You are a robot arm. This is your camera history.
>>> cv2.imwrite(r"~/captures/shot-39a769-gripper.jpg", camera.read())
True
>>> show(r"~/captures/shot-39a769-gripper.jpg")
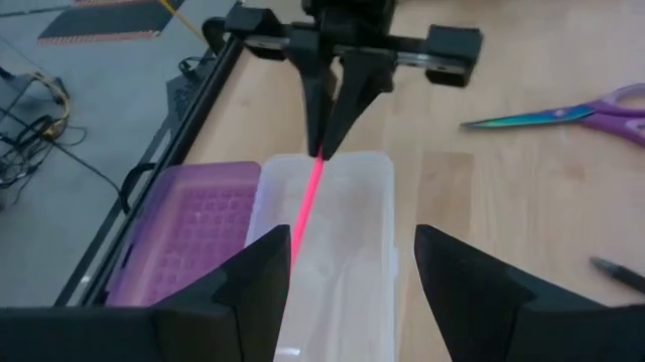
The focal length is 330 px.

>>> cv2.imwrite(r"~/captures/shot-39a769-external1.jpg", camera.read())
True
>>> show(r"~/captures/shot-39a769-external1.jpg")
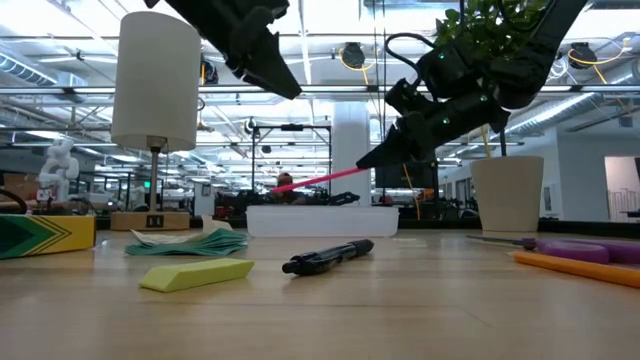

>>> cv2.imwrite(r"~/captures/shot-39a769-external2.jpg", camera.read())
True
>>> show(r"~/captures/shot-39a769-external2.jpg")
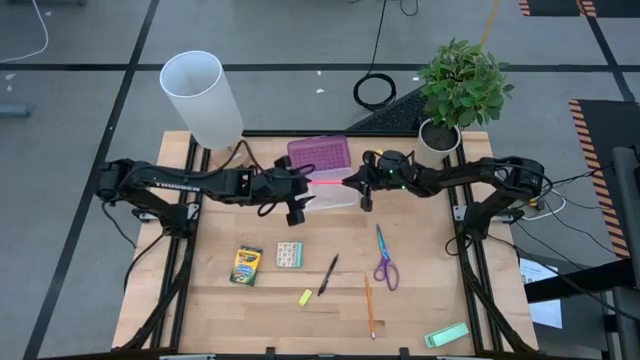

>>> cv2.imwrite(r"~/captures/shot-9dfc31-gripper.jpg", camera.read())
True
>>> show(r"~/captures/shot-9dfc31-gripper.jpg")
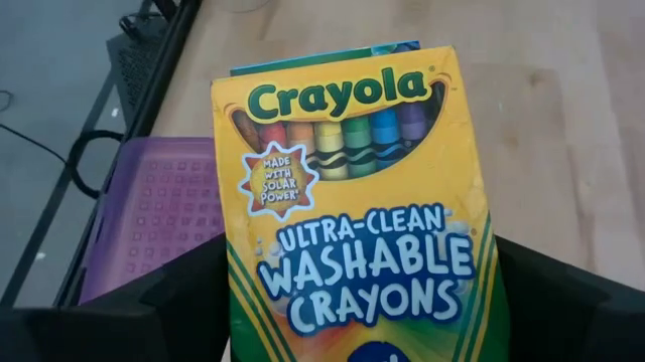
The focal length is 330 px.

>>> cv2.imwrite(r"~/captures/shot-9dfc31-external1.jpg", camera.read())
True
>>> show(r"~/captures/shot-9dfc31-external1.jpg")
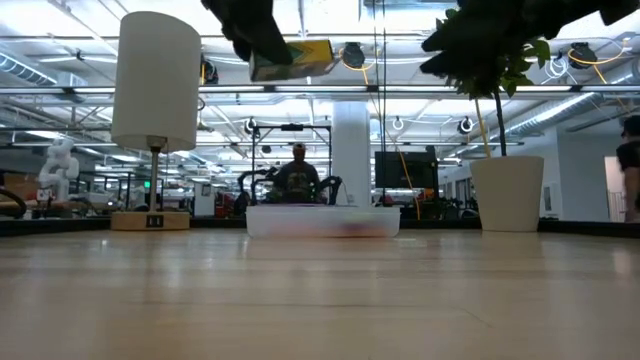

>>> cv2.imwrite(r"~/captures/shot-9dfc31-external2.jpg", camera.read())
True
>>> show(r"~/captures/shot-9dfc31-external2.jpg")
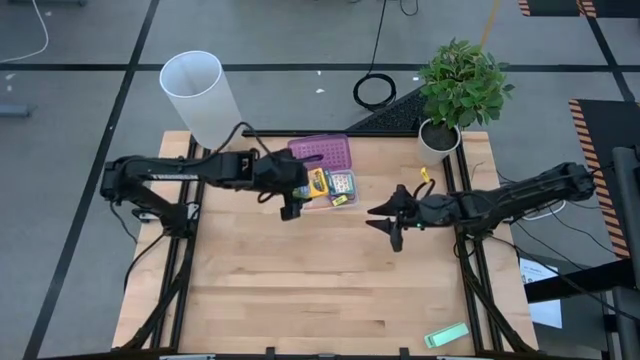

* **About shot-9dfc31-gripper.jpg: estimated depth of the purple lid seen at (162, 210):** 369 millimeters
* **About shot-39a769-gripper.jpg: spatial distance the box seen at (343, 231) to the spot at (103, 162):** 2046 millimeters
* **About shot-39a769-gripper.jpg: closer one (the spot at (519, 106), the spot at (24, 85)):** the spot at (519, 106)
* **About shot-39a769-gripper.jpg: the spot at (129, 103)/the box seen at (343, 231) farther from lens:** the spot at (129, 103)
